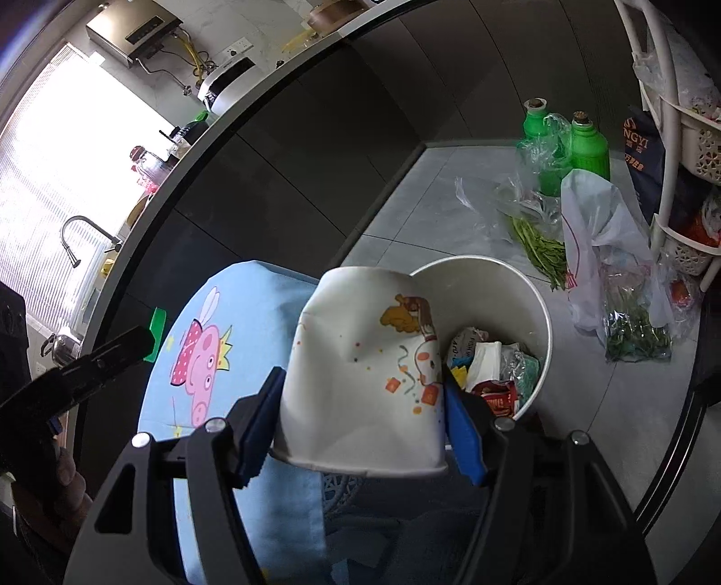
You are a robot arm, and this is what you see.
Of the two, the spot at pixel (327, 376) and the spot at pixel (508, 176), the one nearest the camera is the spot at pixel (327, 376).
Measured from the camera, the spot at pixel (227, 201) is 84.7 cm away.
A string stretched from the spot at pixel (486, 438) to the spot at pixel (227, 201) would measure 100.5 cm.
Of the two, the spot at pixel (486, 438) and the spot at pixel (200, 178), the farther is the spot at pixel (200, 178).
